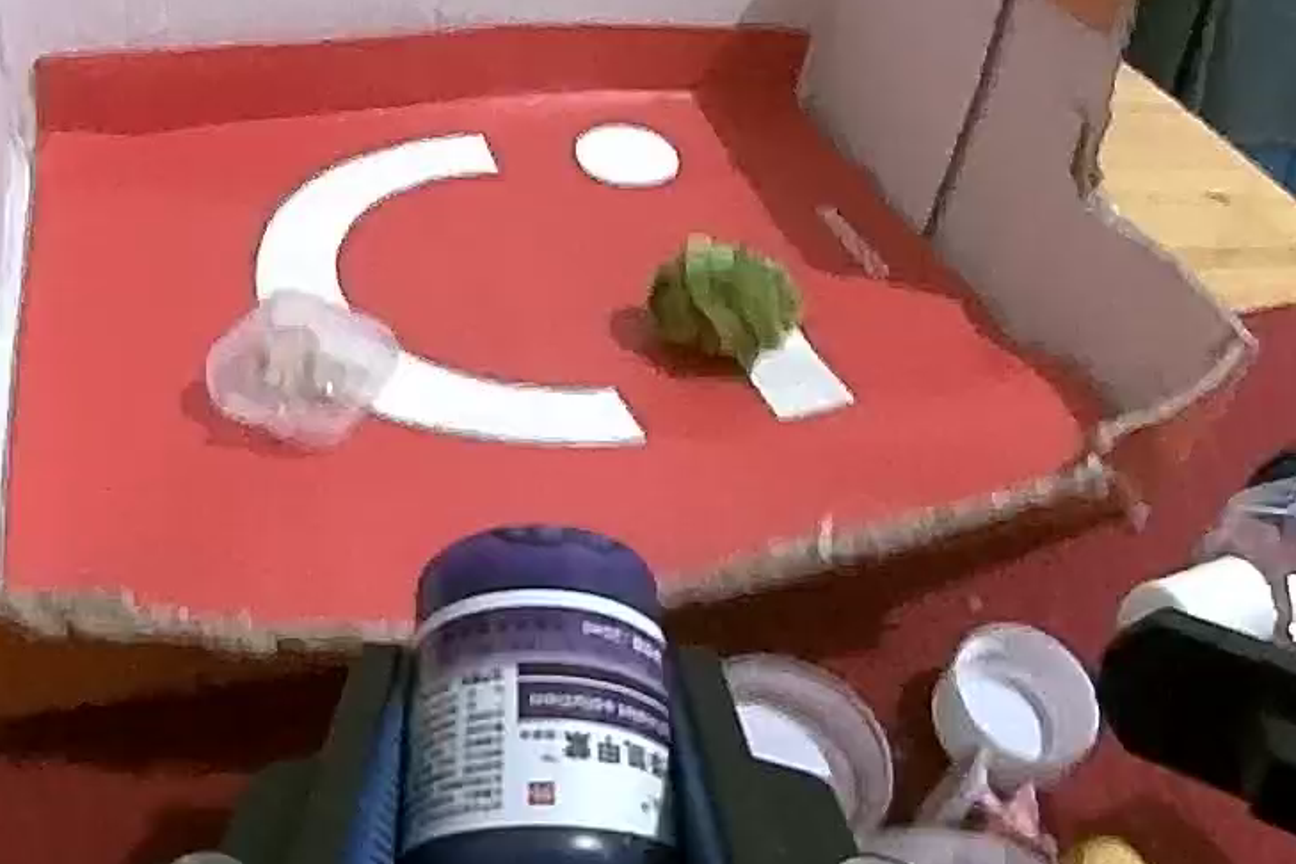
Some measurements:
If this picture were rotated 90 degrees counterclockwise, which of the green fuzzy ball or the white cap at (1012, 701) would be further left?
the green fuzzy ball

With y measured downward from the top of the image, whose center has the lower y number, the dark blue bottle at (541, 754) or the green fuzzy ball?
the green fuzzy ball

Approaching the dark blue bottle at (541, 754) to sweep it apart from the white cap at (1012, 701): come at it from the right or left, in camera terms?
right

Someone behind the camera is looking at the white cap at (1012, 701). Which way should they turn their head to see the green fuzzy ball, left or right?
left

